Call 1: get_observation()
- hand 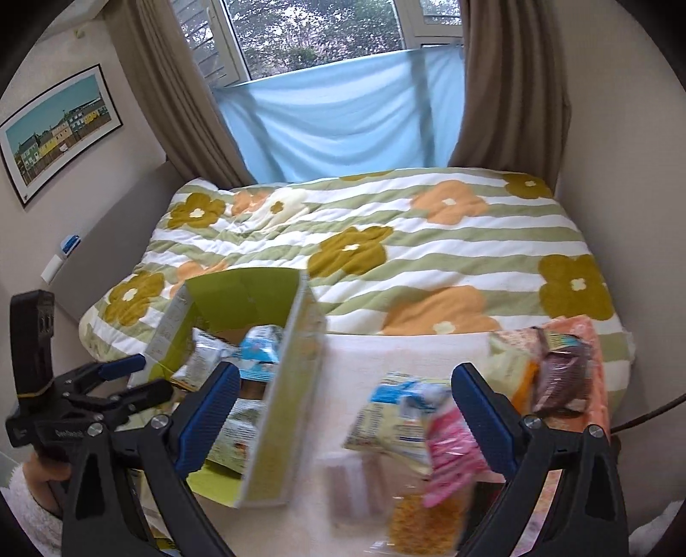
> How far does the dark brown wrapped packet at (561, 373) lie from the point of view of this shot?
8.7 in
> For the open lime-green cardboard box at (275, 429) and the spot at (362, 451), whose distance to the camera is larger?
The spot at (362, 451)
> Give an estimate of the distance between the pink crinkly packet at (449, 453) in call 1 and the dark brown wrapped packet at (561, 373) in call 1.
6.5 in
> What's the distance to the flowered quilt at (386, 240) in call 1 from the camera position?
32.1 in
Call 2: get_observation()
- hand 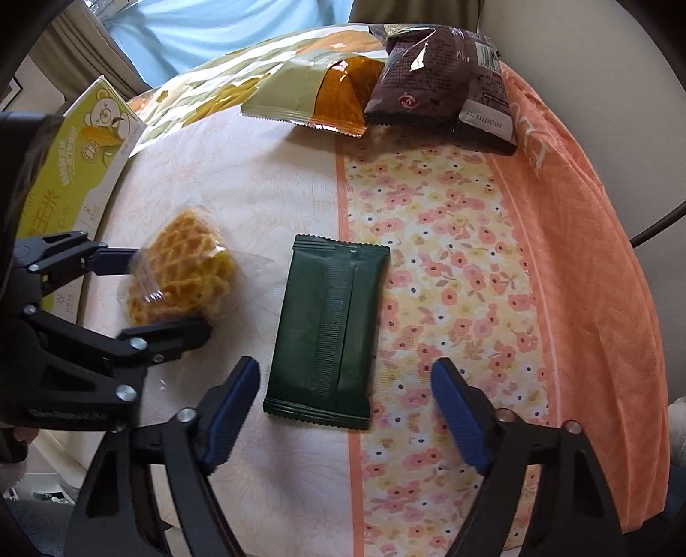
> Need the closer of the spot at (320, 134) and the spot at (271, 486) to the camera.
The spot at (271, 486)
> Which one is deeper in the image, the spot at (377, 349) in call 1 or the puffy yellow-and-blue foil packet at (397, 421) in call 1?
The spot at (377, 349) in call 1
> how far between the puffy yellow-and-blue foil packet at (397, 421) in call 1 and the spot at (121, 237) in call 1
55.3 in
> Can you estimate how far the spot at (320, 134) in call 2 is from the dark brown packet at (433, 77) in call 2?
3.8 in
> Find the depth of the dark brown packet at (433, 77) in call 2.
4.6 in
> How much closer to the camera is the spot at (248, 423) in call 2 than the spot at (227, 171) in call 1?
47.7 in
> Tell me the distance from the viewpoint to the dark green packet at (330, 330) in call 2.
5.0 in
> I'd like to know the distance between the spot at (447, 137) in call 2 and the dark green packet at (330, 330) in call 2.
6.4 in
